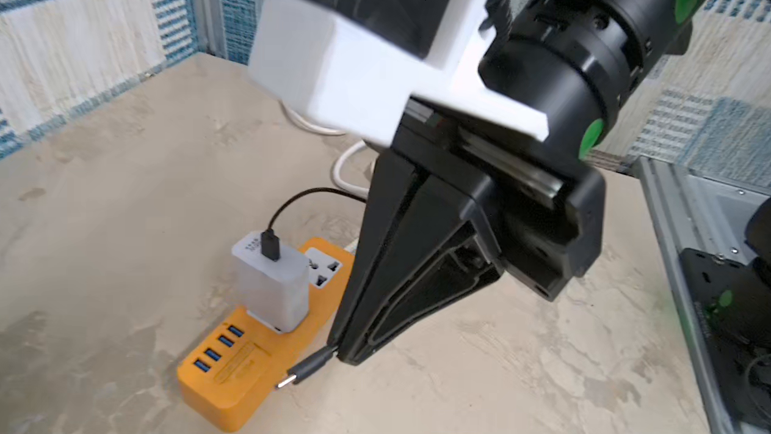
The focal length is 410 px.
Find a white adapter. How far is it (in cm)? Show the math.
Position in the image: (271, 282)
Opposite edges: (235, 261), (308, 302)
Size in pixels = √((308 - 235)² + (302 - 261)²) = 84 px
Actual size ≈ 5.5 cm
Depth = focal length · actual size / size in pixels = 410 · 5.5 / 84 = 26.8 cm
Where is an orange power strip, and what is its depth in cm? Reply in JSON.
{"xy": [242, 358], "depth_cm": 27.6}
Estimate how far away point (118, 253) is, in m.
0.366
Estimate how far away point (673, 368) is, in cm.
36.0
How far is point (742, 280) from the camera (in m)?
0.369
